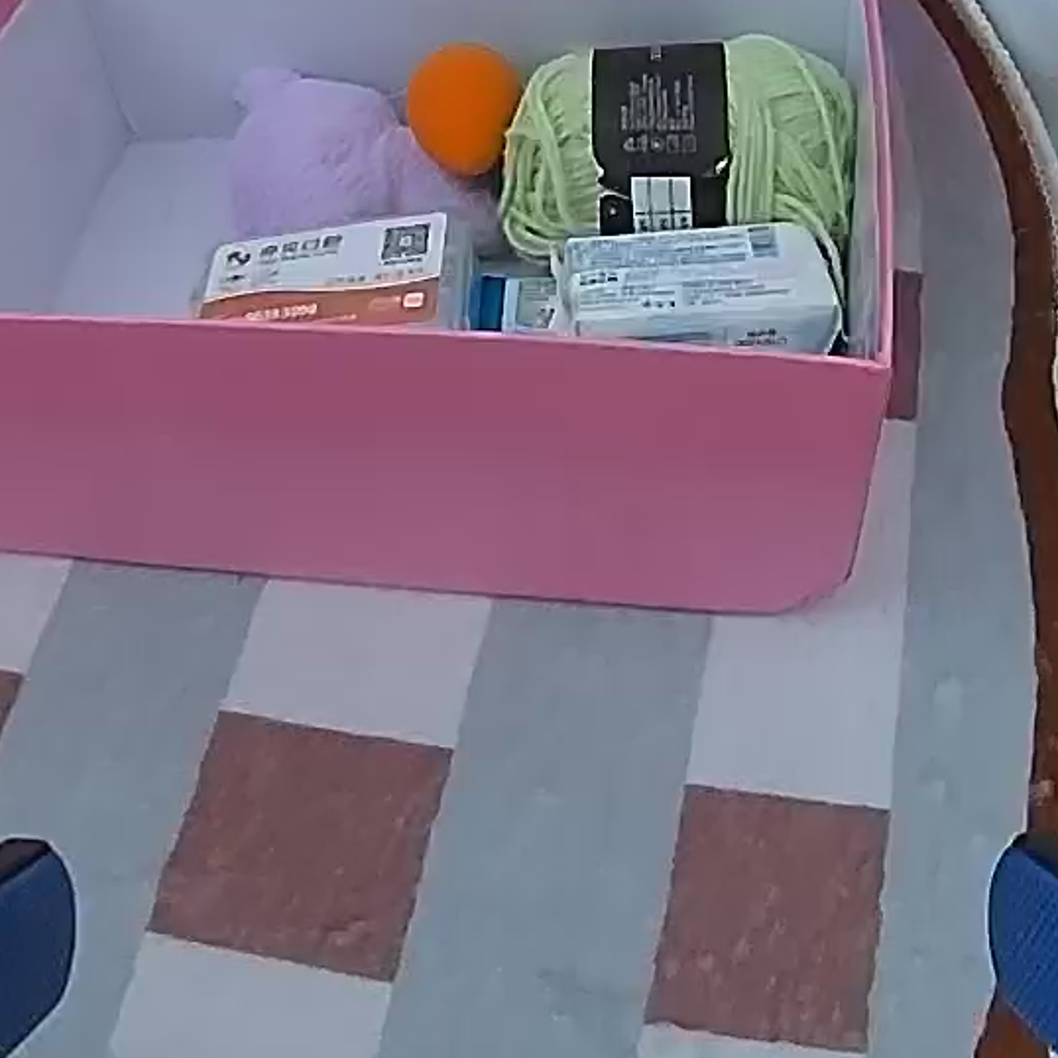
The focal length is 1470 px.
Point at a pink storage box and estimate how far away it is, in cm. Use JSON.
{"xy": [24, 351], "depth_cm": 36.1}
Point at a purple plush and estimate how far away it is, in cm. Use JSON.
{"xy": [319, 154], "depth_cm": 48.6}
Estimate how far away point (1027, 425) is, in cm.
45.7
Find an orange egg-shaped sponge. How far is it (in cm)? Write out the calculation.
Pixel: (461, 93)
Edge pixels: (438, 166), (479, 45)
Span in the image = √((479 − 438)² + (166 − 45)²) = 128 px
Real span ≈ 4.3 cm
Distance = focal length × real span / span in the image = 1470 × 4.3 / 128 = 49.4 cm
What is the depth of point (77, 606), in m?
0.434
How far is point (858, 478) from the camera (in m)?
0.358
